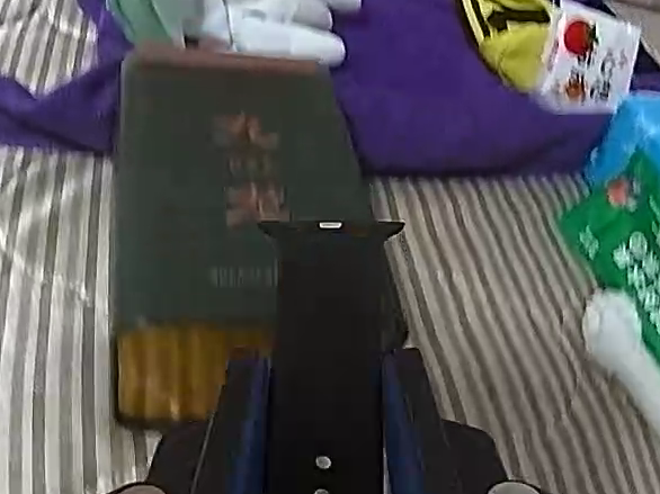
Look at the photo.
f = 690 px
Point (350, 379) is 4.0 in above the bed.
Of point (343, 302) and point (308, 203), point (343, 302) is higher.
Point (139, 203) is 2.5 in above the bed.
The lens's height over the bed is 8.1 in.
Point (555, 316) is 0.0 in above the bed.
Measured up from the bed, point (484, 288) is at 0.0 in.
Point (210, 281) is 2.5 in above the bed.
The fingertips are 3.6 in off the bed.
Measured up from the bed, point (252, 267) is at 2.5 in.
